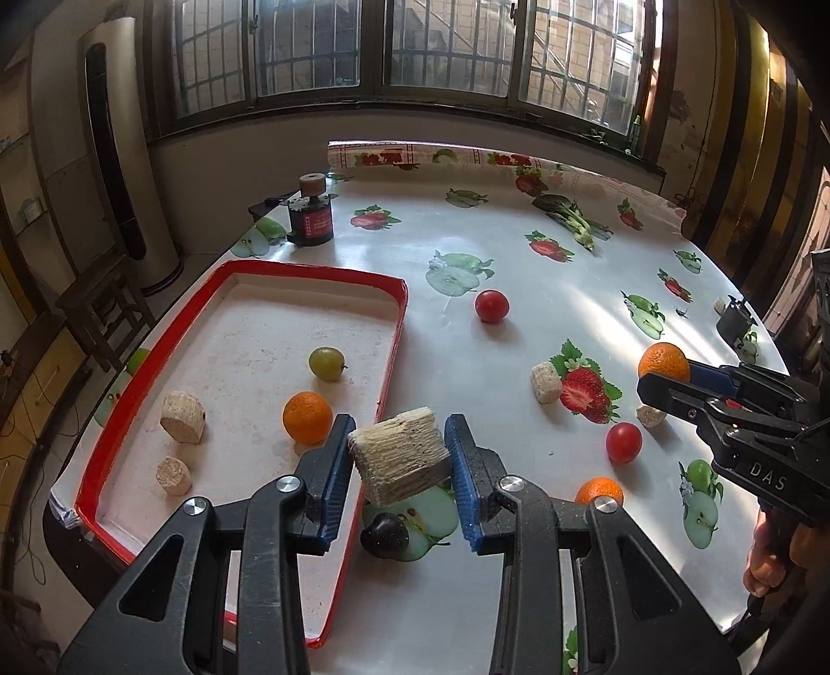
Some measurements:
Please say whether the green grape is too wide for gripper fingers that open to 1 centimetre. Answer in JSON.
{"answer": true}
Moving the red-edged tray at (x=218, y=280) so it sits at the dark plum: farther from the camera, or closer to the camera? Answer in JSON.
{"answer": "closer"}
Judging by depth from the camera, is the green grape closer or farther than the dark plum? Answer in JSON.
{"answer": "farther"}
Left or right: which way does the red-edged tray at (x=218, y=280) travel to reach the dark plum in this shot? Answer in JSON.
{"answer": "right"}
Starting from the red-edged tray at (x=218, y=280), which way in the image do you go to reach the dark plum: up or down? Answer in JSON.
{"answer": "down"}
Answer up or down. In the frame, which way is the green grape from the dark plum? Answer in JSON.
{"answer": "up"}
